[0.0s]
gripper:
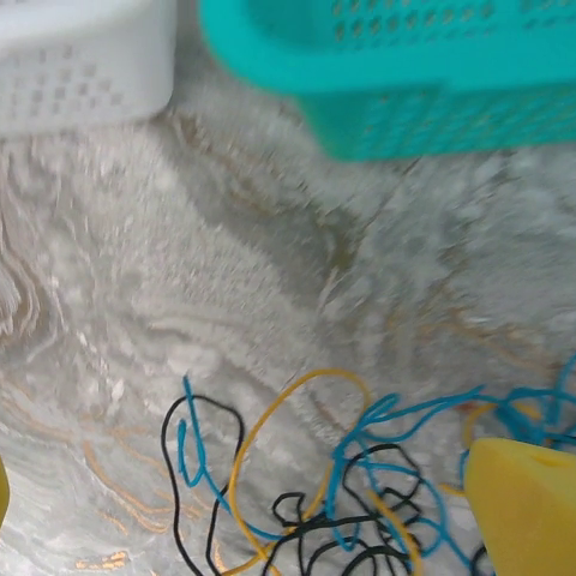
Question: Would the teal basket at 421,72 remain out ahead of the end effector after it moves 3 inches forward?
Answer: No.

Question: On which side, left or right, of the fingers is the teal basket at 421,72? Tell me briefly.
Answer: It's right for the teal basket at 421,72.

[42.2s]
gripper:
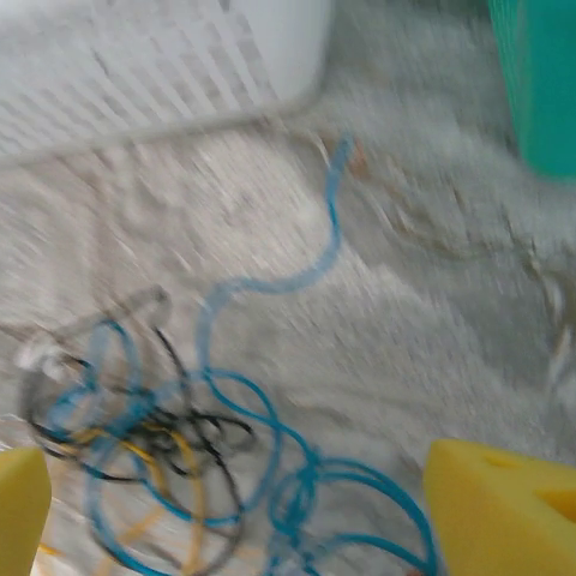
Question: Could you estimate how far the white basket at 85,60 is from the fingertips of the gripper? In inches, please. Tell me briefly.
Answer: Around 5.7 inches, I'd say.

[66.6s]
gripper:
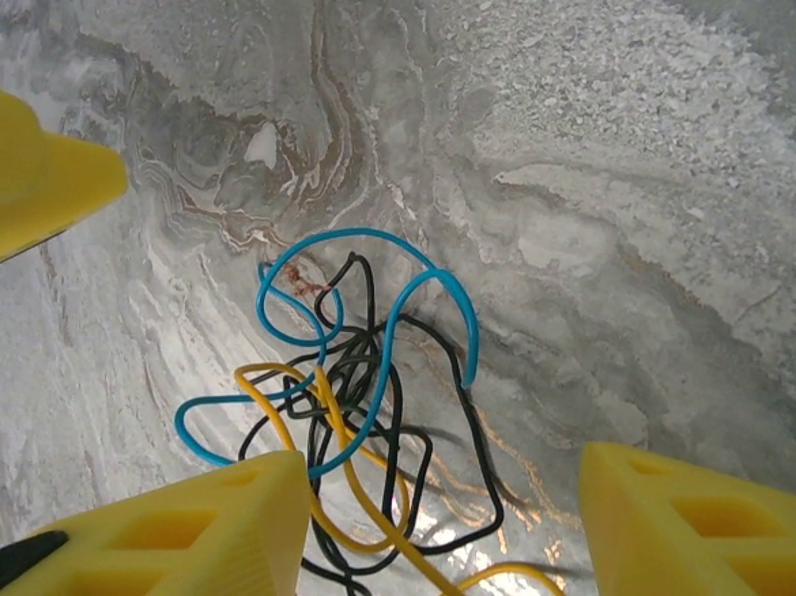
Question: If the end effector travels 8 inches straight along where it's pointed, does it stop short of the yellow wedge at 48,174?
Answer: No.

